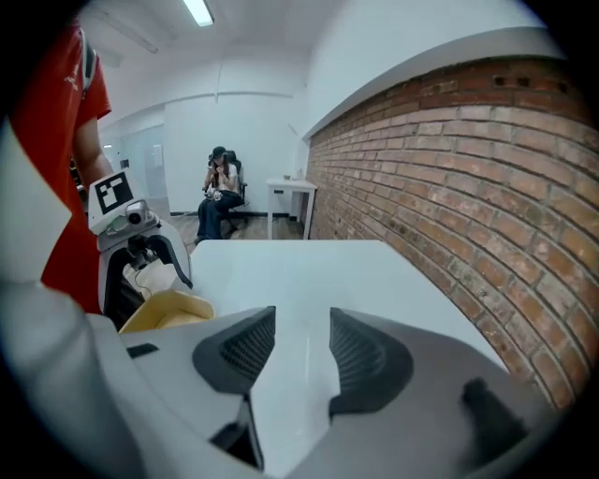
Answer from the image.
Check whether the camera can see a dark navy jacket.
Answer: no
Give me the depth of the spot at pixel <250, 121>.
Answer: about 1.82 m
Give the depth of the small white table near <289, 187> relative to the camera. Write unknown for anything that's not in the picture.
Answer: about 1.64 m
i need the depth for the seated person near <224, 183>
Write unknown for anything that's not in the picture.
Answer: about 1.74 m
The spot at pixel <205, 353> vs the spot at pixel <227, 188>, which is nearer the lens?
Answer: the spot at pixel <205, 353>
